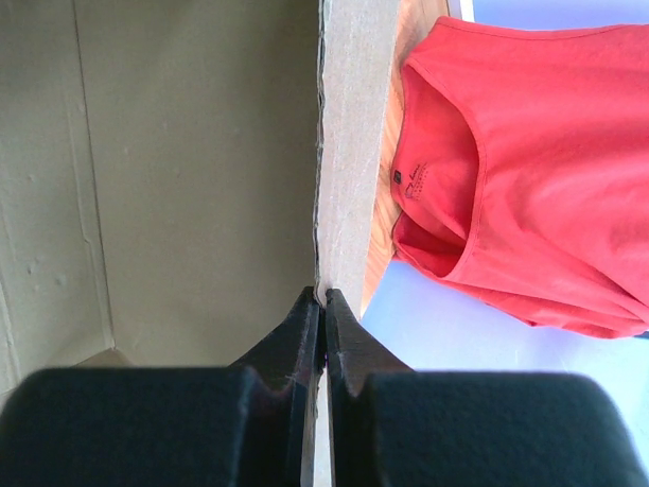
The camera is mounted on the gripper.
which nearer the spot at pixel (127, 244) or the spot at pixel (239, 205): the spot at pixel (239, 205)
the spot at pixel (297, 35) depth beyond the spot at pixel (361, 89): 3.2cm
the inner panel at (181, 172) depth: 20.0cm
